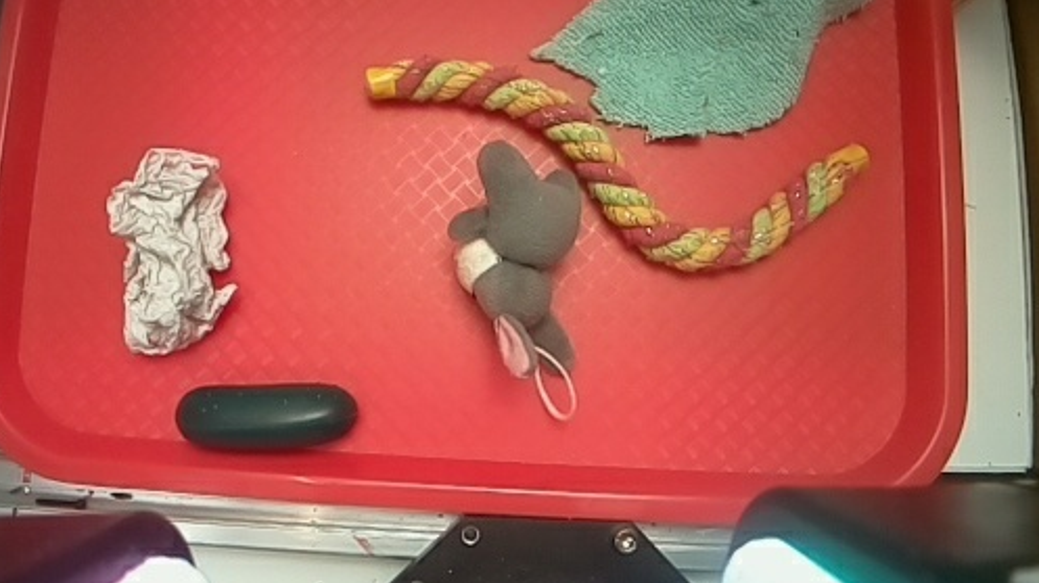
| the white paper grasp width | 40 mm. |
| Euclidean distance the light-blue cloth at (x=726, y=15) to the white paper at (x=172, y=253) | 246 mm. |
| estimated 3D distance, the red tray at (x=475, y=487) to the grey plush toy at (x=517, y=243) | 97 mm. |
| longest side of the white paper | 77 mm. |
